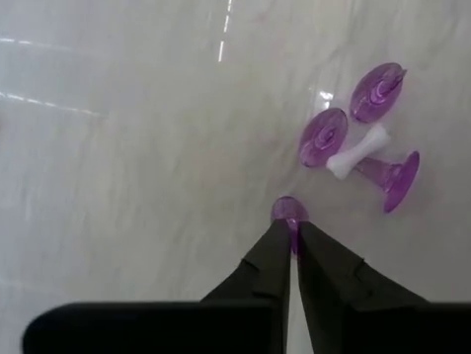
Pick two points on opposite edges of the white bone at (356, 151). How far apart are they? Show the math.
Physical size: about 2.4 cm
Edges: (332, 171), (385, 129)
Size in pixels = sqrt((385 - 332)^2 + (171 - 129)^2) = 68 px
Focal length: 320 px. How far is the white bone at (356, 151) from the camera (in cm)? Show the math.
Depth = focal length * physical size / size in pixels = 320 * 2.4 / 68 = 11.3 cm
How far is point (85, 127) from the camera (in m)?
0.124
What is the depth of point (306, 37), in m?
0.118
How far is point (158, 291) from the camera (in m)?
0.128
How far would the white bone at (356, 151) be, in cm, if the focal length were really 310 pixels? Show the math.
Depth = focal length * physical size / size in pixels = 310 * 2.4 / 68 = 10.9 cm
